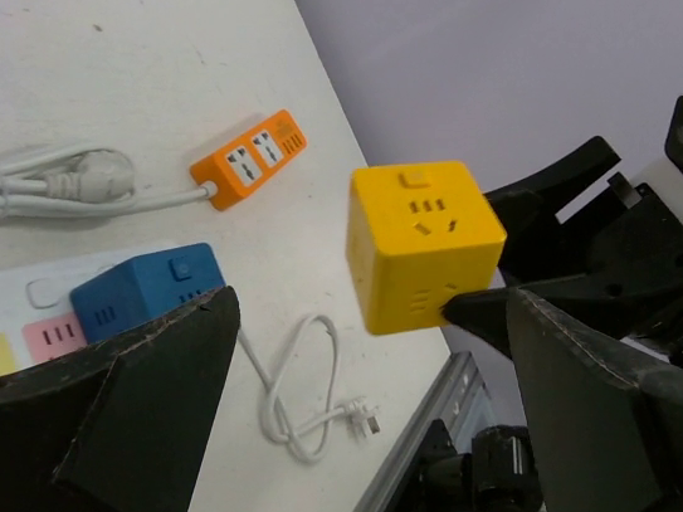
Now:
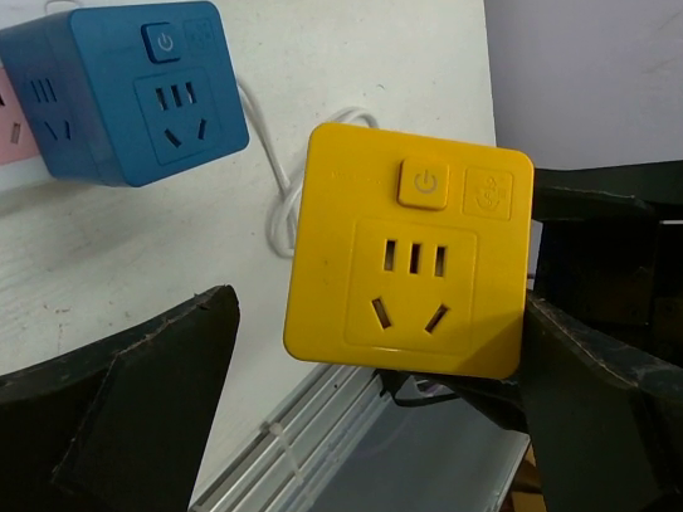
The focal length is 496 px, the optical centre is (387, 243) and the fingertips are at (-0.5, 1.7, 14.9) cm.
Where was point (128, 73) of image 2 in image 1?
[163, 289]
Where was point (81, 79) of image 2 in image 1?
[136, 296]
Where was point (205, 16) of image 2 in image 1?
[204, 251]
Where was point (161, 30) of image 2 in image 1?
[181, 261]
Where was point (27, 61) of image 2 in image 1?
[95, 299]
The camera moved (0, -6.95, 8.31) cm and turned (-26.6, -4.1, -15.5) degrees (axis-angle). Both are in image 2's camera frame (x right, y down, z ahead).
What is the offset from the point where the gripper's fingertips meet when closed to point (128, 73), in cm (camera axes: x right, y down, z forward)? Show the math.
Match in image 1: (163, 289)
Lens distortion: small
With the camera's turn undone = (163, 289) rotated by (26.6, 4.1, 15.5) degrees = (214, -9)
Disparity in x = 214 − 128 = 86 px
Pixels from centre = 214 − 387 = -173 px
Depth = (focal length × move right − pixels from centre × move ahead) / disparity = (496 × 0 − (-173) × 8.31) / 86 = (0 − (-1437.63)) / 86 = 1437.63 / 86 = 16.7 cm
Right of the camera = (x − centre x) × depth / focal length = (128 − 387) × 16.7 / 496 = -8.7 cm
Down from the camera = (y − centre y) × depth / focal length = (73 − 243) × 16.7 / 496 = -5.7 cm
Offset = (right, down, depth) − fingertips = (-8.7, -5.7, 16.7) − (-0.5, 1.7, 14.9) = (-8.2, -7.4, 1.8) cm
Would closing now pinch that exact spot? no
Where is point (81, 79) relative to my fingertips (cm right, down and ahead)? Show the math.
Match in image 1: (136, 296)
Lens distortion: small
With the camera's turn undone = (136, 296) rotated by (26.6, 4.1, 15.5) degrees = (186, -9)
Disparity in x = 186 − 81 = 105 px
Pixels from centre = 186 − 387 = -201 px
Depth = (focal length × move right − pixels from centre × move ahead) / disparity = (496 × 0 − (-201) × 8.31) / 105 = (0 − (-1670.31)) / 105 = 1670.31 / 105 = 15.9 cm
Right of the camera ≈ -10.0 cm
Down from the camera ≈ -5.3 cm
Offset = (right, down, depth) − fingertips = (-10.0, -5.3, 15.9) − (-0.5, 1.7, 14.9) = (-9.5, -7.0, 1.0) cm
Would closing now pinch that exact spot? no
